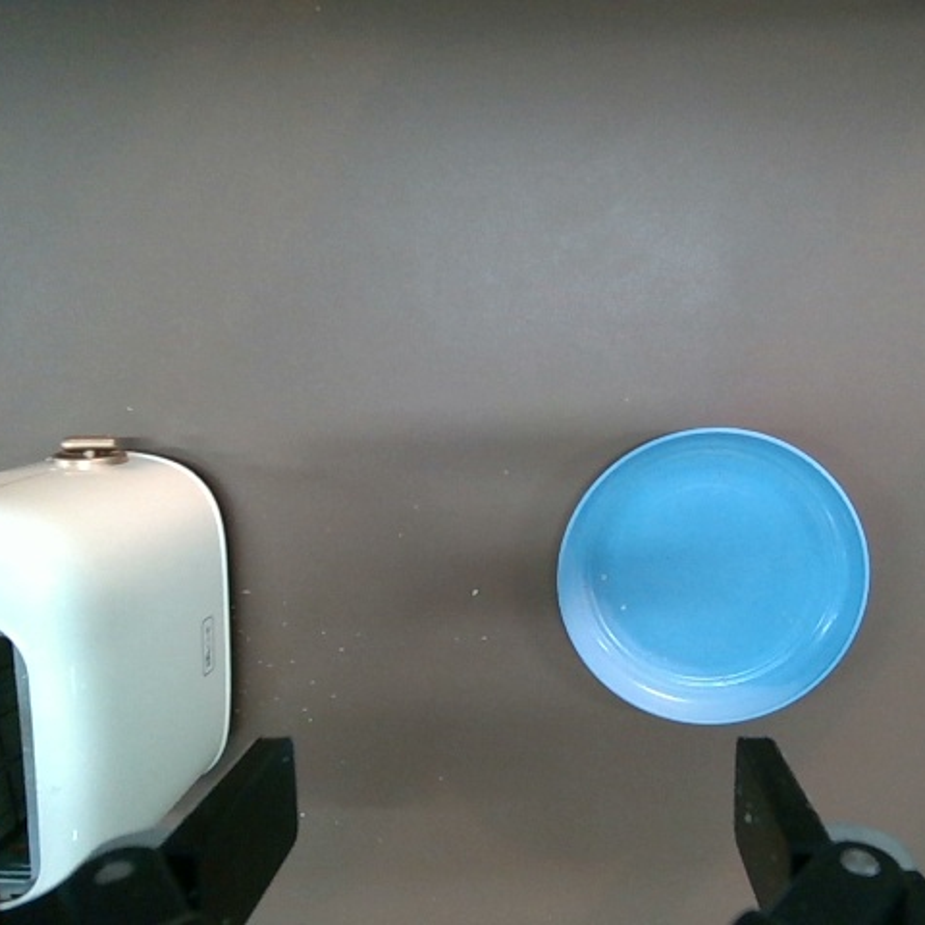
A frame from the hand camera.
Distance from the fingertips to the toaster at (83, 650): twenty-nine centimetres.
